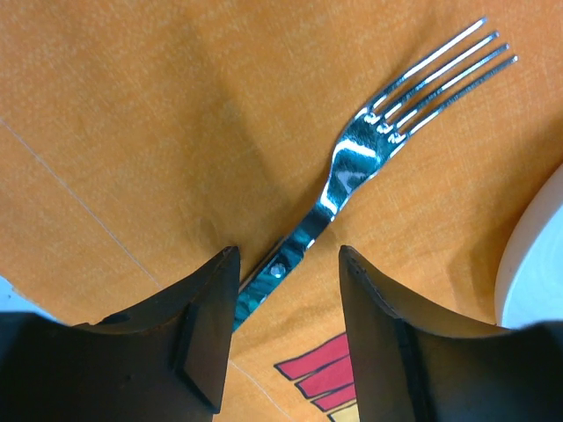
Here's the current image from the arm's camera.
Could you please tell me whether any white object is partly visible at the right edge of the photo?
Yes, there is.
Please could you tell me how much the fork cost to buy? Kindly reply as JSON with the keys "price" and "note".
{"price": null, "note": "The price can't be told from the photo."}
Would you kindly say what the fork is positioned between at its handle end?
The two black gripper fingers
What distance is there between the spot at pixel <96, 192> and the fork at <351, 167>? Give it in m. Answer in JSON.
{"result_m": 0.095}
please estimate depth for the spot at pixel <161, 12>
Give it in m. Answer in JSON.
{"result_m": 0.098}
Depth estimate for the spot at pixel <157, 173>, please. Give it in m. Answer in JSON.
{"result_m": 0.123}
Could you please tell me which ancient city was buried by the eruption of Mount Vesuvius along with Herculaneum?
Pompeii
